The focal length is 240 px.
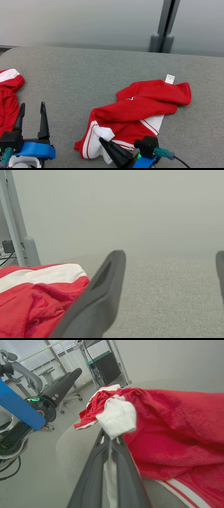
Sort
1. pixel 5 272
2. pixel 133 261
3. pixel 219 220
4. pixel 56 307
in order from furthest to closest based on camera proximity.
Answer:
pixel 219 220 > pixel 133 261 > pixel 5 272 > pixel 56 307

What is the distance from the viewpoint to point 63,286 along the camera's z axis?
1.113ft

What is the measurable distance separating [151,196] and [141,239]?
5.98 inches

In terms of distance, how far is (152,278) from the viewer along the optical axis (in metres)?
0.393

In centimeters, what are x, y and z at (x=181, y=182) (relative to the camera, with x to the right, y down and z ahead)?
(19.5, -20.7, 64.9)

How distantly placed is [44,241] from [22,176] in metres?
0.235

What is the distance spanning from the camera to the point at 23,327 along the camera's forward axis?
27.1 cm

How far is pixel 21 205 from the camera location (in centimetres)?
93.1

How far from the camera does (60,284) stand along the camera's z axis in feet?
1.140

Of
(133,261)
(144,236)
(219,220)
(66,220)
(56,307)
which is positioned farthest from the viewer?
(66,220)

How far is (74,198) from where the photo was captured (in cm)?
82.7

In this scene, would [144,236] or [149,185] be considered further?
[144,236]

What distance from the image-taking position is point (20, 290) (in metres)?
0.322

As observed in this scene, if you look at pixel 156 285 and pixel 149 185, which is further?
pixel 149 185

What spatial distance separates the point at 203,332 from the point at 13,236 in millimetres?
974

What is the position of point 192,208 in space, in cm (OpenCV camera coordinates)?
(23.3, -13.6, 67.0)

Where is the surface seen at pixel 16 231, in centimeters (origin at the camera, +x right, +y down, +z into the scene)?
(-36.6, -9.2, 107.0)

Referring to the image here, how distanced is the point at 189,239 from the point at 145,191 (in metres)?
0.201

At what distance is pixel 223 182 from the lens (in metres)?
0.598

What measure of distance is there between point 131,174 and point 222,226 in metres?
0.313

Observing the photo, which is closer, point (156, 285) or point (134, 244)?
point (156, 285)

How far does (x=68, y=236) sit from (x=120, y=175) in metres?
0.305

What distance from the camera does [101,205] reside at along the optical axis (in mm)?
796
